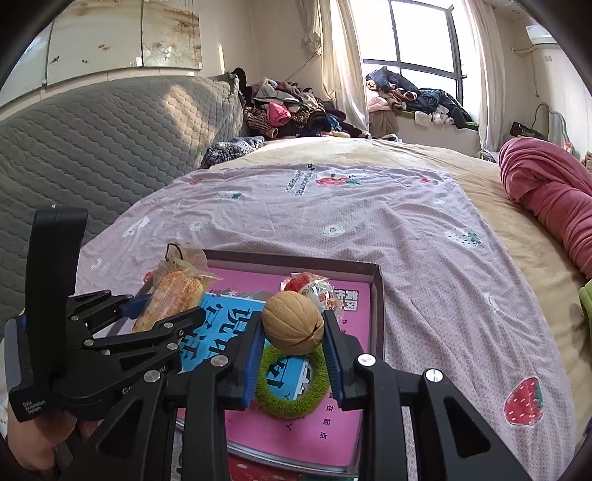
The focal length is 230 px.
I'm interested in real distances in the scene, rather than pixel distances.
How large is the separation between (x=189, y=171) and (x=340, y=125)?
138.0 cm

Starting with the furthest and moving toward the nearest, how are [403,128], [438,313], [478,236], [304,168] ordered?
[403,128], [304,168], [478,236], [438,313]

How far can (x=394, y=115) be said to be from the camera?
1915 millimetres

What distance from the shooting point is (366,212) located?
399 millimetres

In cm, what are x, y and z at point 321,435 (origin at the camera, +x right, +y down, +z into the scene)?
(2.3, 14.4, 14.3)

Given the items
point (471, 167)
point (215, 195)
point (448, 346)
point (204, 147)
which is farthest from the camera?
point (204, 147)

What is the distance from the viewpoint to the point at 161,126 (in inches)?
29.75

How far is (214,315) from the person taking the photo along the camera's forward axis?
26.0 cm

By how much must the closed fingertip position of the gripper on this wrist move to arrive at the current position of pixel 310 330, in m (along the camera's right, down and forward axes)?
(0.007, -0.002, -0.024)

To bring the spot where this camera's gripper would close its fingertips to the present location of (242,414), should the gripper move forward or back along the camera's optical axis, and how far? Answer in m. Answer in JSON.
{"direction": "forward", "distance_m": 0.034}

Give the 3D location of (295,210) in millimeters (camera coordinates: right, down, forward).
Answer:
(3, -93, 431)

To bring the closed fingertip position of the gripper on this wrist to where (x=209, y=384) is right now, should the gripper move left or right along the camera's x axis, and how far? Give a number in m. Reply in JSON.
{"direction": "left", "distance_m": 0.028}

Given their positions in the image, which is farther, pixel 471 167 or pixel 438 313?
pixel 471 167

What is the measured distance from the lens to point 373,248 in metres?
0.32

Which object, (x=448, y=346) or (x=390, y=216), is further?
(x=390, y=216)

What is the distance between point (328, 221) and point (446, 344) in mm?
274

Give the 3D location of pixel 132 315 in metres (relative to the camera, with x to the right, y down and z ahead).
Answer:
(-0.143, 0.050, 0.160)

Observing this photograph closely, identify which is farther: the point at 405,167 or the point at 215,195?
the point at 405,167

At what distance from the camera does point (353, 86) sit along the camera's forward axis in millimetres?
1725

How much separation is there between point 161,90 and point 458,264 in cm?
127.7

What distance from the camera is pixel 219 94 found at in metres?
1.13

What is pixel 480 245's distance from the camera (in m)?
0.30

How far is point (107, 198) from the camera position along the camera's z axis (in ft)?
1.86

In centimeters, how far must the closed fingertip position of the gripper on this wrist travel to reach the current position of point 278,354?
8.8

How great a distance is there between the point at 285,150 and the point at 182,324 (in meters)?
1.08

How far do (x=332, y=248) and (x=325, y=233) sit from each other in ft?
0.12

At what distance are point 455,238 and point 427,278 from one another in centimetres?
13.4
